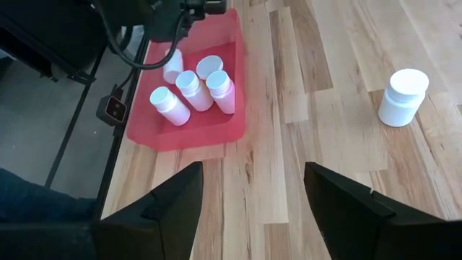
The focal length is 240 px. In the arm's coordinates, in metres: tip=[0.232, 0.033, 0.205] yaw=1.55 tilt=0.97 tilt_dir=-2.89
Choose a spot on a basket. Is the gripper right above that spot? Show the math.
Basket: at (216, 118)
Spot straight below the gripper: (309, 235)
Offset right in the image ~ -0.126 m
Offset up in the image ~ 0.192 m
Image right, in the arm's axes = (cos(yaw), sin(yaw)) = (cos(1.55), sin(1.55)) = (0.021, 1.000)
Image up, in the arm's axes = (-sin(yaw), cos(yaw)) = (-1.000, 0.021)
Move = offset right * image right + offset up * image up = -0.126 * (0.021, 1.000) + 0.192 * (-1.000, 0.021) = (-0.195, -0.122) m
Goal = tip + move = (0.232, 0.033) + (-0.195, -0.122) = (0.037, -0.089) m
Length of the move = sqrt((-0.195)**2 + (-0.122)**2) = 0.230 m
Lined up (within 0.02 m)? 0.230 >= 0.02, so no
